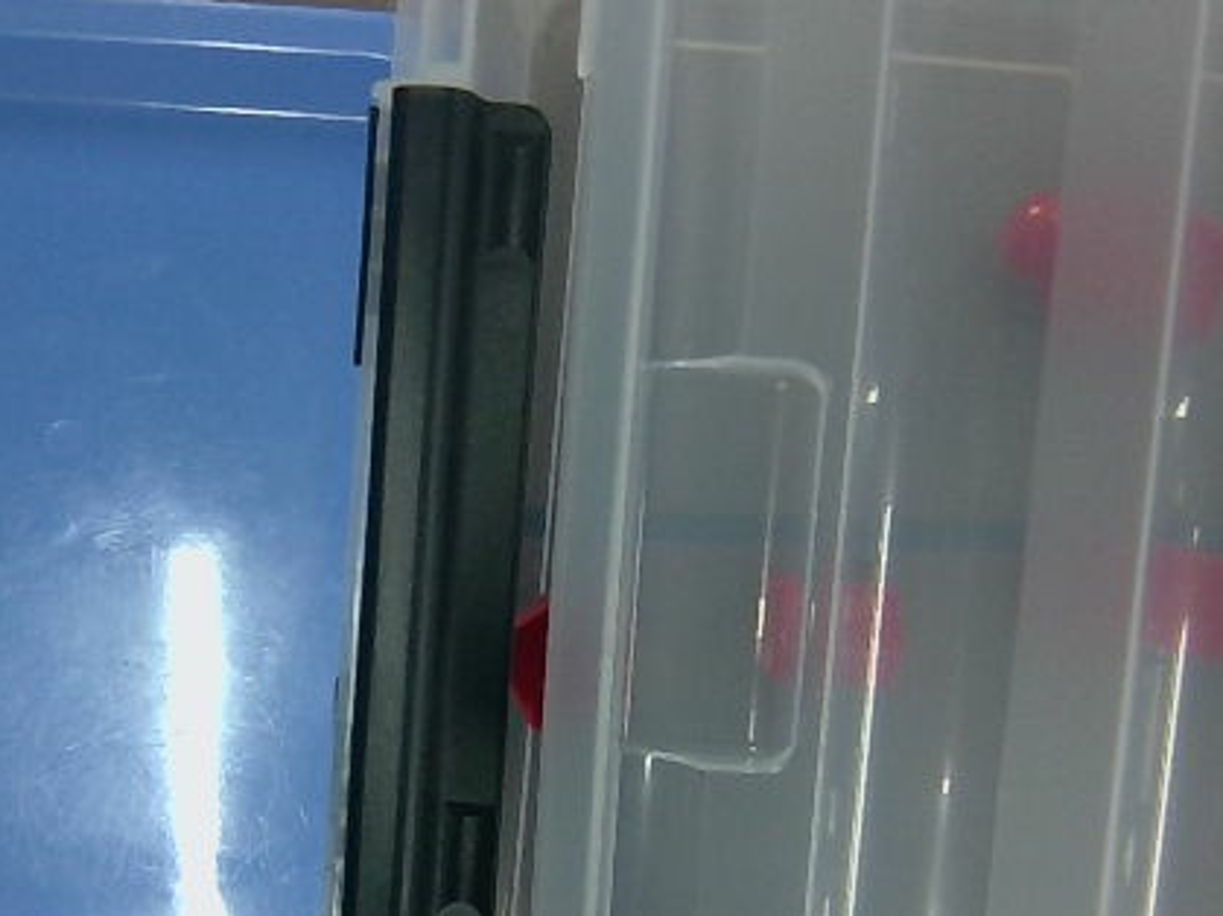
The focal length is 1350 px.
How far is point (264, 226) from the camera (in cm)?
43.8
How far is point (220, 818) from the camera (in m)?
0.46
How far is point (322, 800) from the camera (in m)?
0.46
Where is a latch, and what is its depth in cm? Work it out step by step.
Position in the image: (433, 520)
Edge pixels: (363, 516), (526, 525)
Span in pixels = √((526 − 363)² + (525 − 516)²) = 163 px
True span ≈ 3.4 cm
Depth = focal length × true span / span in pixels = 1350 × 3.4 / 163 = 28.2 cm
